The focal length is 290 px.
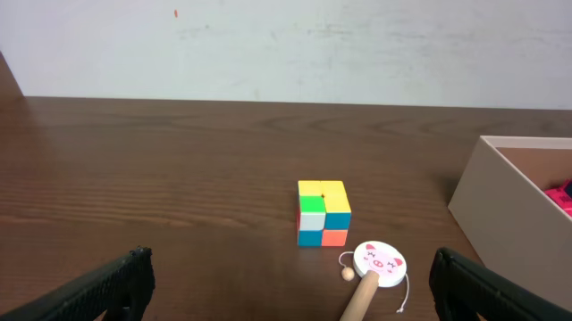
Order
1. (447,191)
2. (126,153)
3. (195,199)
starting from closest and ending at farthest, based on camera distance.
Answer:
(195,199), (447,191), (126,153)

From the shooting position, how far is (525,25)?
1.741ft

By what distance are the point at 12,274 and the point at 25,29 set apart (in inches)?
19.94

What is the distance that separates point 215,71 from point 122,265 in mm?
554

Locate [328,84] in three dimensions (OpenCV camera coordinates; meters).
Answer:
(0.081, -0.158, 0.596)

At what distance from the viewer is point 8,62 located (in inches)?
22.74

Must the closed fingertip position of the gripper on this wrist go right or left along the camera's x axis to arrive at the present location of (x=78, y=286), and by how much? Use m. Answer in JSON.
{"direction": "left", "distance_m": 0.049}

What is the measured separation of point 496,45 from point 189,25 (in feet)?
1.913

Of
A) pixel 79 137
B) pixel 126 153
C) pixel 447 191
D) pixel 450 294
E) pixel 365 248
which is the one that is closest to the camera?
pixel 450 294

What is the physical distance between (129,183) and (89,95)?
0.357 metres

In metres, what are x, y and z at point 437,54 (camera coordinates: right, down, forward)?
(0.289, -0.207, 0.561)

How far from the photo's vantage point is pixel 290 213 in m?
0.346

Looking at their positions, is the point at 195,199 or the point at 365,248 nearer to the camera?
the point at 365,248

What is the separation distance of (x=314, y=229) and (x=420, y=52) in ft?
1.474

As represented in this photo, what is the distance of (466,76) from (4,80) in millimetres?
936

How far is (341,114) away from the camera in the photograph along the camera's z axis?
0.575 metres

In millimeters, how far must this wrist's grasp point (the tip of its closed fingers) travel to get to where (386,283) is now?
208

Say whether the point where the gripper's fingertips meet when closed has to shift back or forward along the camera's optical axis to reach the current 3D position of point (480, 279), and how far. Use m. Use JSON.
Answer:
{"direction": "back", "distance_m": 0.021}

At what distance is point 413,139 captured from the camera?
1.642ft

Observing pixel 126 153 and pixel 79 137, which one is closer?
pixel 126 153

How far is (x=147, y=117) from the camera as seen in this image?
1.791ft

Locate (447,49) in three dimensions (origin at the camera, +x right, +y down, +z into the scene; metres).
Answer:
(0.305, -0.216, 0.556)

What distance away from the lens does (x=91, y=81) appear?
59.7cm

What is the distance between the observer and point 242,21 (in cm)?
53.1

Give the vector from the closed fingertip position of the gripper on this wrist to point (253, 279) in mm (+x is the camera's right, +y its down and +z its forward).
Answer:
(-33, 78, 178)

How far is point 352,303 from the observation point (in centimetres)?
24.4

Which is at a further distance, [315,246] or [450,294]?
[315,246]
